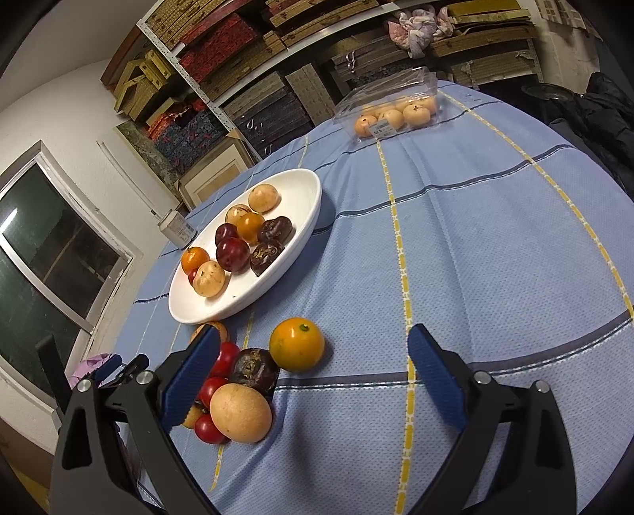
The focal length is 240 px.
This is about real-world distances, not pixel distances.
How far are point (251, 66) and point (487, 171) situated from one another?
4.261 feet

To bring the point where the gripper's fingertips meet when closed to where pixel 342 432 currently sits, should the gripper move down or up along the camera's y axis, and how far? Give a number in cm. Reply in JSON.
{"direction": "down", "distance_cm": 6.8}

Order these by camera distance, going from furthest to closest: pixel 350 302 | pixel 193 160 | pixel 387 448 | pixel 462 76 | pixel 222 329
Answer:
pixel 193 160, pixel 462 76, pixel 222 329, pixel 350 302, pixel 387 448

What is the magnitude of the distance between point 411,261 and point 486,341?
85 mm

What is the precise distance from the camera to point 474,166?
19.3 centimetres

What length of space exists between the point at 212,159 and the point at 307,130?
60.3 cm

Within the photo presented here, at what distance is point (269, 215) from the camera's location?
34.7cm

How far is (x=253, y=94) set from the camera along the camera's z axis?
1103mm

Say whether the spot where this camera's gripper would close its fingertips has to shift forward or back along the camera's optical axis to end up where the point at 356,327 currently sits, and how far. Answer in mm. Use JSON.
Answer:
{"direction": "forward", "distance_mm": 37}

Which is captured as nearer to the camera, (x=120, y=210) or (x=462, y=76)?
(x=462, y=76)

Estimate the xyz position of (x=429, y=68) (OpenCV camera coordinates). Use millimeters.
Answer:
(594, -984, 845)

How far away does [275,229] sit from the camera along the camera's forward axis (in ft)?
0.859

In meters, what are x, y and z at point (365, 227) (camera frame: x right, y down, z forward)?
(0.050, -0.032, 0.227)

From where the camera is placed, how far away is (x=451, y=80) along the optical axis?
0.826 m

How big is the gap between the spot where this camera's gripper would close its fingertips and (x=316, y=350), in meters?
0.028

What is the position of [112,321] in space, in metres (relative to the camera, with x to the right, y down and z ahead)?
(-1.155, 0.350, 1.014)

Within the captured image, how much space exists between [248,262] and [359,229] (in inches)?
5.51

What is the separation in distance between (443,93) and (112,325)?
1692mm

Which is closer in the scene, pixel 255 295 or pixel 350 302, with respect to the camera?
pixel 350 302

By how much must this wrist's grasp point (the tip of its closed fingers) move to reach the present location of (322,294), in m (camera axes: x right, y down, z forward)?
(0.006, -0.008, 0.071)

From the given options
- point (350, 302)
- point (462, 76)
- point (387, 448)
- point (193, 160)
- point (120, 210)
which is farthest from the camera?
point (193, 160)

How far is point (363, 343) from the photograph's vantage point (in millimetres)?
156

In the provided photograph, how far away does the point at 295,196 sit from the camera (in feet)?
1.083

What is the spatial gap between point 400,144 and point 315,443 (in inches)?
13.77

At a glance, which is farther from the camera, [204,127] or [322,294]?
[204,127]

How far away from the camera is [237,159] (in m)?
1.294

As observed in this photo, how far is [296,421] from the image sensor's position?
14.0 cm
